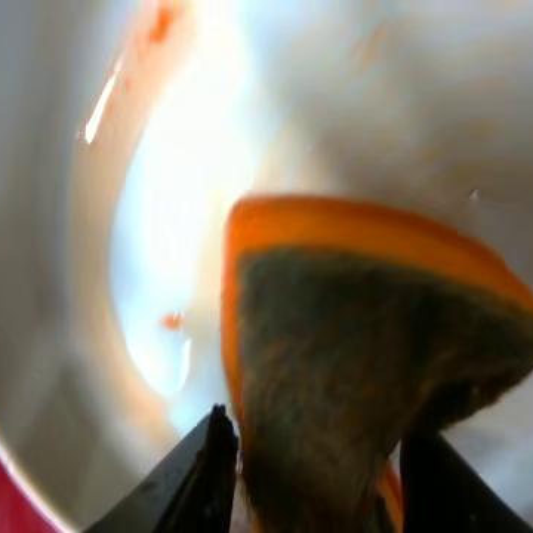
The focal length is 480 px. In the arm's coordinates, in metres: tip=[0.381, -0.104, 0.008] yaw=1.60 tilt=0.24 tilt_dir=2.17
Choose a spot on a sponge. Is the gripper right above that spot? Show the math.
Sponge: pixel (359, 341)
Spot straight below the gripper: (312, 438)
Offset right in the image ≈ 0.010 m
Offset up in the image ≈ 0.020 m
Image right, in the arm's axes = (cos(yaw), sin(yaw)) = (cos(1.60), sin(1.60)) = (-0.029, 1.000)
Image up, in the arm's axes = (-sin(yaw), cos(yaw)) = (-1.000, -0.029)
Move = offset right × image right + offset up × image up = 0.010 × (-0.029, 1.000) + 0.020 × (-1.000, -0.029) = (-0.020, 0.009) m
New position = tip + move = (0.381, -0.104) + (-0.020, 0.009) = (0.361, -0.095) m
Distance to move = √((-0.020)² + 0.009²) = 0.022 m
Lined up (within 0.02 m)? 0.022 ≥ 0.02, so no
